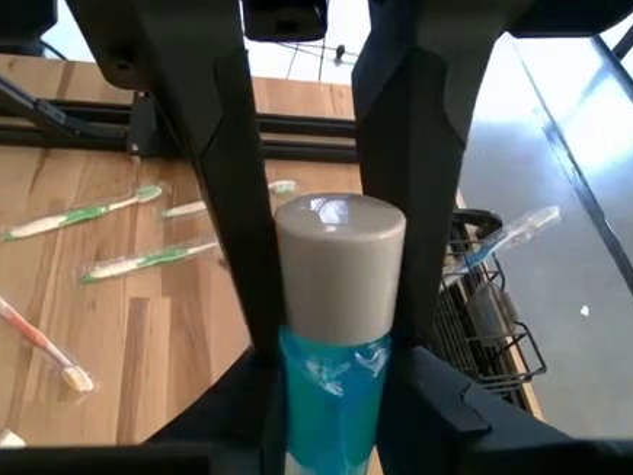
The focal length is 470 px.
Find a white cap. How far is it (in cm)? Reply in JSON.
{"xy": [341, 229], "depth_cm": 7.5}
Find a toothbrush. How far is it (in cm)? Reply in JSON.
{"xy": [79, 379], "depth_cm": 45.6}
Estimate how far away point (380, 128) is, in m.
0.100
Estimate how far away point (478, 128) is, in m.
2.262
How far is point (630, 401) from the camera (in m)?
1.545
